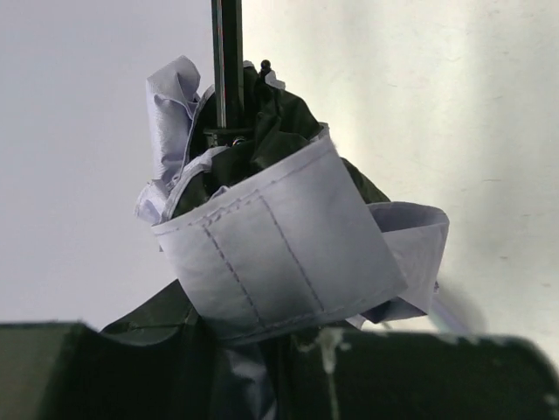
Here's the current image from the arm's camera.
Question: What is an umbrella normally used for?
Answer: It is used to keep a person dry in the rain or shaded from the sun.

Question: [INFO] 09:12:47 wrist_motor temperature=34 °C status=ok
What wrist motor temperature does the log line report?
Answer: The log line reports a wrist motor temperature of 34 °C.

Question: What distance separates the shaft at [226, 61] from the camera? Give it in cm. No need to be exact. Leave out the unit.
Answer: 12

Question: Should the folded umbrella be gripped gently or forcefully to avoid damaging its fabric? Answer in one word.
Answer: Gently

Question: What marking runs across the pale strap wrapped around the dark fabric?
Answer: Lines of stitching

